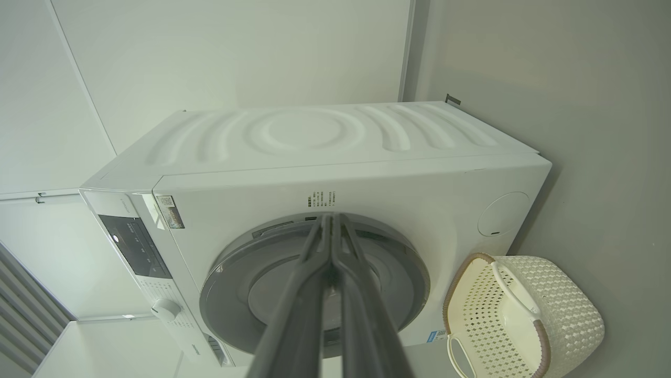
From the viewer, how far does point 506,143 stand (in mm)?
500

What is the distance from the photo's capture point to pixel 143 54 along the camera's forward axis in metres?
0.80

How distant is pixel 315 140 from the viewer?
47.6 cm

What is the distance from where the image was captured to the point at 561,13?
448 millimetres

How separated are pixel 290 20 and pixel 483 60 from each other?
57.9 cm

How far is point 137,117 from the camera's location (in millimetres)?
890

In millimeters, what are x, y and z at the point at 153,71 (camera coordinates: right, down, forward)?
(-588, -370, 829)

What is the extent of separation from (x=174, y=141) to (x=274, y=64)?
520 millimetres

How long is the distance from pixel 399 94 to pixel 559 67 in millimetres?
567

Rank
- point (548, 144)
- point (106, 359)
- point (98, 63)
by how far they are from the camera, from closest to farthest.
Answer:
point (548, 144) < point (98, 63) < point (106, 359)

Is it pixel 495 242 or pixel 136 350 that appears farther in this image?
pixel 136 350

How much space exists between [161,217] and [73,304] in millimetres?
1481

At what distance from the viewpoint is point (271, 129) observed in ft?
1.68

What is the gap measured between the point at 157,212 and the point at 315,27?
742 millimetres

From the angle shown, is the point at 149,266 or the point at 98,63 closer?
the point at 149,266

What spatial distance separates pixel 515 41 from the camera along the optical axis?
1.819 ft

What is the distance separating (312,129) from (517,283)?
44.8 centimetres

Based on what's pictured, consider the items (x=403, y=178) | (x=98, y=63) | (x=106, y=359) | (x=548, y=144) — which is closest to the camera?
(x=403, y=178)

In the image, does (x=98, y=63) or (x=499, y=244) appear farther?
(x=98, y=63)

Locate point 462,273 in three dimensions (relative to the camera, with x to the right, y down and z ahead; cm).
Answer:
(27.9, 19.2, 55.9)

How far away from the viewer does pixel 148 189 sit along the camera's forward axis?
1.174 feet

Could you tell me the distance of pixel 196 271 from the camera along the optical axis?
45.5 centimetres

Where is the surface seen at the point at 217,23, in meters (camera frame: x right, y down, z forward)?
(-0.360, -0.500, 0.791)
